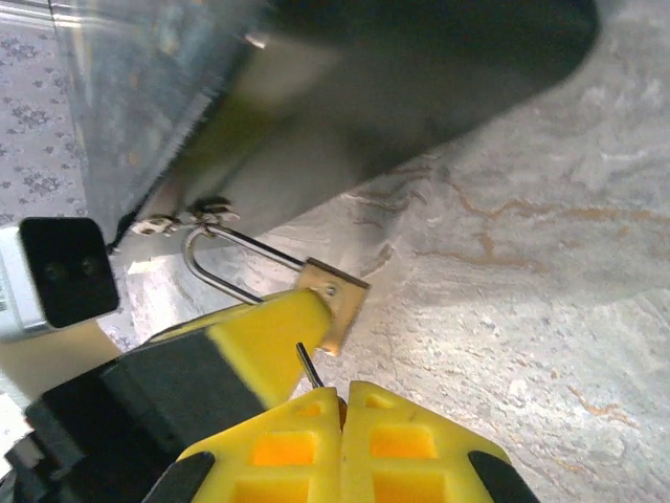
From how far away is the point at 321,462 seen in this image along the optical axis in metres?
0.061

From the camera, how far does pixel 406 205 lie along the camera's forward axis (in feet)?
0.495

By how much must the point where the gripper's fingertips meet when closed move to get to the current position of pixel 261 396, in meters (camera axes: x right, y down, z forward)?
(-0.025, 0.011, 0.037)

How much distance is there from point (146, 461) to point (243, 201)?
0.094m

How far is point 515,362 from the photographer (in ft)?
0.406

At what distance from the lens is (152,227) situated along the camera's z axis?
0.140 m

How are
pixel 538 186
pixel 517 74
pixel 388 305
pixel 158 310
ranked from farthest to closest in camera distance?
pixel 158 310
pixel 388 305
pixel 538 186
pixel 517 74

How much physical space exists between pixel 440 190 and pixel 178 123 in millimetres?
88

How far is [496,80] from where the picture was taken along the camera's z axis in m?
0.090

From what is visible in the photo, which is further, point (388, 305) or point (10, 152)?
point (10, 152)

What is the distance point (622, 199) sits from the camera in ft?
0.312

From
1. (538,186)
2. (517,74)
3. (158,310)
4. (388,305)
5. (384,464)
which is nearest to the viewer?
(384,464)

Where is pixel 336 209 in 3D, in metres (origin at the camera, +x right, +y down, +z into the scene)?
(0.000, -0.019, 0.185)

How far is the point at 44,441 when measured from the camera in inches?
4.76

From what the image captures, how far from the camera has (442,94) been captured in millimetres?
90

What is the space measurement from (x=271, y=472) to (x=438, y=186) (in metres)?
0.105

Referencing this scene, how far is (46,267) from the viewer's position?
0.478 feet

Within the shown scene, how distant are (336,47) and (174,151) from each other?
43 mm

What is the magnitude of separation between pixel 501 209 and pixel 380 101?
5.7 cm

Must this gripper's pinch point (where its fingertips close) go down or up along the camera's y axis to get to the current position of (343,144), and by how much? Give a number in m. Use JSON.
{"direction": "up", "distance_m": 0.064}

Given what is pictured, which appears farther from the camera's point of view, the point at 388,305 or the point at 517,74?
the point at 388,305

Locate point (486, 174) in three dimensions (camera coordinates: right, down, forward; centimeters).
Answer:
(4.5, -2.3, 12.3)

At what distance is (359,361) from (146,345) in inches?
3.62

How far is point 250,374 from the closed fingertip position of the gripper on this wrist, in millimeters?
47

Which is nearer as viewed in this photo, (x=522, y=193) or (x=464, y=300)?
(x=522, y=193)

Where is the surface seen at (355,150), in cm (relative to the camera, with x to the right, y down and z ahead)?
(0.5, -2.9, 11.6)

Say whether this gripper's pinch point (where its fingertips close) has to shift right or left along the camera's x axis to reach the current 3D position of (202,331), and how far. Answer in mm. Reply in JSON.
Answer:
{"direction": "left", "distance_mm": 44}
